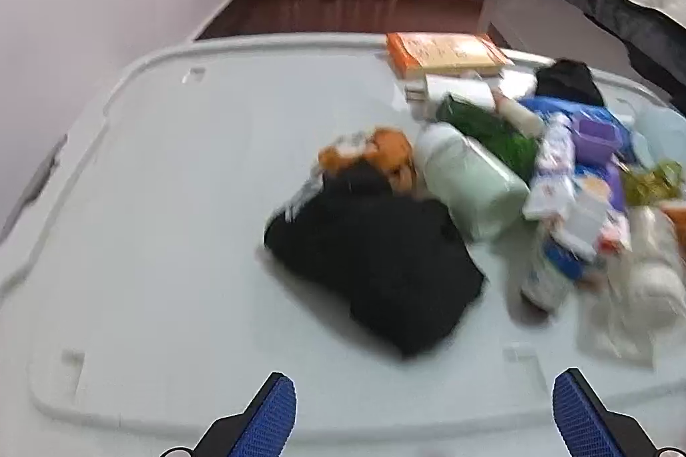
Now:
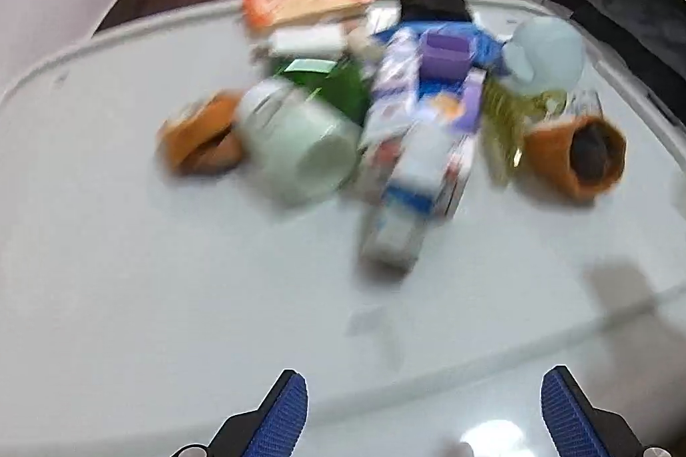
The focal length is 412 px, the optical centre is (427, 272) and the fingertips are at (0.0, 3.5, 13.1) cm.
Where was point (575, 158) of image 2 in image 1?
out of view
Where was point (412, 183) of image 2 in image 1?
[570, 245]
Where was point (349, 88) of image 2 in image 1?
[513, 150]
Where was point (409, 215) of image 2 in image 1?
[561, 270]
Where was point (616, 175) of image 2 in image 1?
out of view
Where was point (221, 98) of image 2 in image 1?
[388, 134]
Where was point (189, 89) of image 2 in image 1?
[342, 118]
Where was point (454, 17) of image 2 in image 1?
[587, 99]
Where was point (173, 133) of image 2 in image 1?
[349, 155]
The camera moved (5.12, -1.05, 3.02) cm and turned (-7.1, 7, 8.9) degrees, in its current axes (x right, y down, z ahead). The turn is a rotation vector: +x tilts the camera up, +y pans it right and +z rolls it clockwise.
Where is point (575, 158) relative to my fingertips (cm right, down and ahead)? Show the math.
In image 1: out of view, so can't triangulate
Depth by eye ≈ 21.6 cm
Right of the camera ≈ 8.4 cm
Down from the camera ≈ -6.5 cm
Offset = (right, down, depth) − fingertips = (8.4, -6.5, 21.6) − (0.0, 3.5, 13.1) = (8.4, -10.0, 8.5) cm
If I closed now, would that point be between the fingertips? no
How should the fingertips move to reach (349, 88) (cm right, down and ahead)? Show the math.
In image 1: (513, 150)
Lens distortion: too large to triangulate
Depth by eye ≈ 21.2 cm
Right of the camera ≈ -4.4 cm
Down from the camera ≈ -10.4 cm
Offset = (right, down, depth) − fingertips = (-4.4, -10.4, 21.2) − (0.0, 3.5, 13.1) = (-4.4, -13.9, 8.1) cm
If I closed now, would that point be between the fingertips? no
